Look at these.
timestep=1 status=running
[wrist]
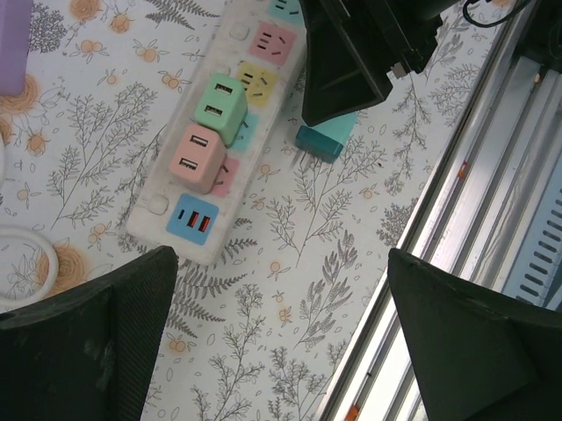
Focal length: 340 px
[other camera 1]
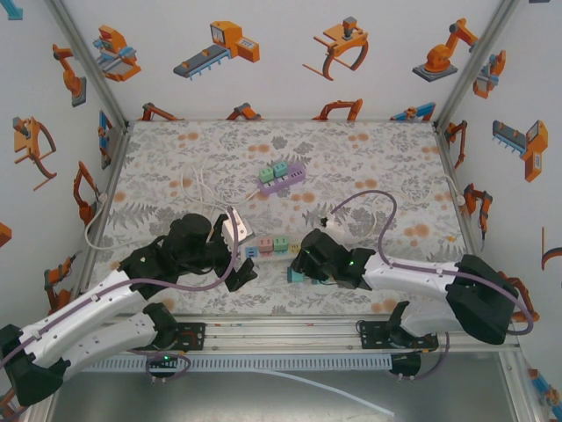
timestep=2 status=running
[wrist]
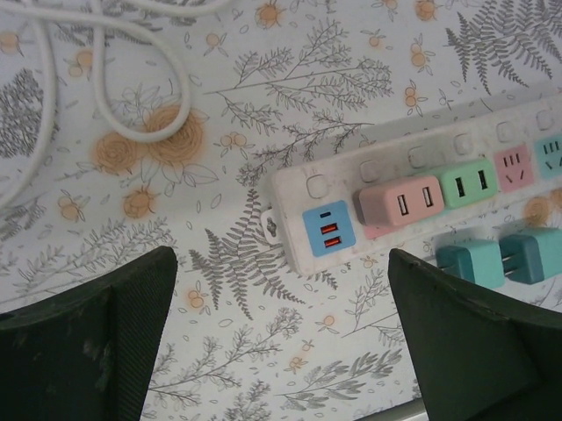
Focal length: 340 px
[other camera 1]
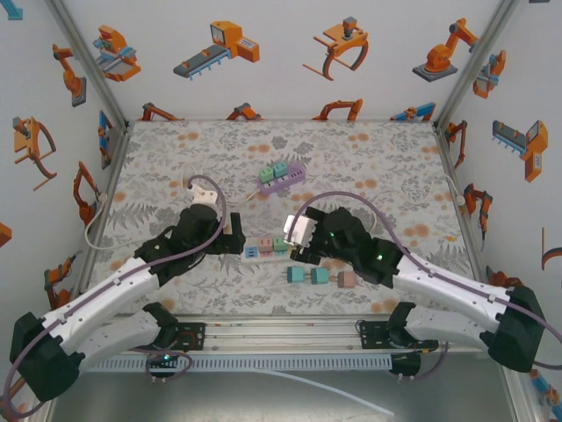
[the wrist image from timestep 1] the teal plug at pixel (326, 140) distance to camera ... 29.5 cm.
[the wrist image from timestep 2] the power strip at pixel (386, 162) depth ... 25.5 cm.
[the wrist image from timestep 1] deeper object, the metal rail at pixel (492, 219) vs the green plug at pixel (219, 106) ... The metal rail.
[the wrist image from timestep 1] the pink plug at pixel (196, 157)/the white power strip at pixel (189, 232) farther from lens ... The white power strip.
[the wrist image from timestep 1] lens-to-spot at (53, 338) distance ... 6.9 cm.
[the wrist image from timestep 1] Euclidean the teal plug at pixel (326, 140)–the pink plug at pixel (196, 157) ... 11.6 cm.
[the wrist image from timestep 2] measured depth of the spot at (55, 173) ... 23.5 cm.
